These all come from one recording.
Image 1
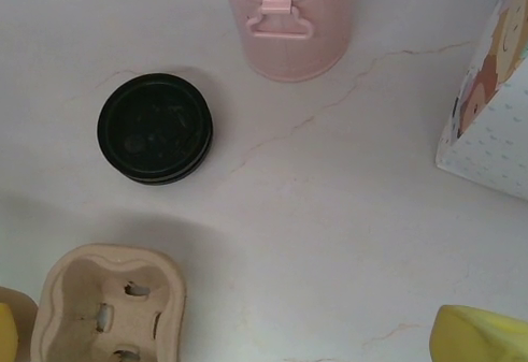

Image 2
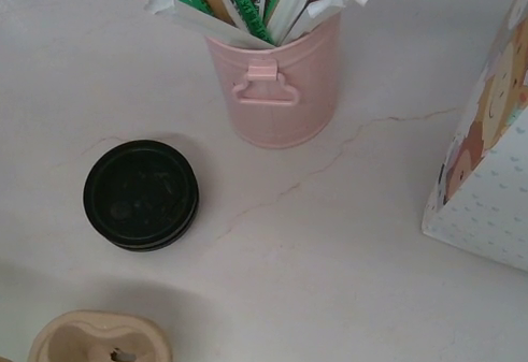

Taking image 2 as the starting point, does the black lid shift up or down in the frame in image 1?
up
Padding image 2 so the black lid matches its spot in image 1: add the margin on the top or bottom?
bottom
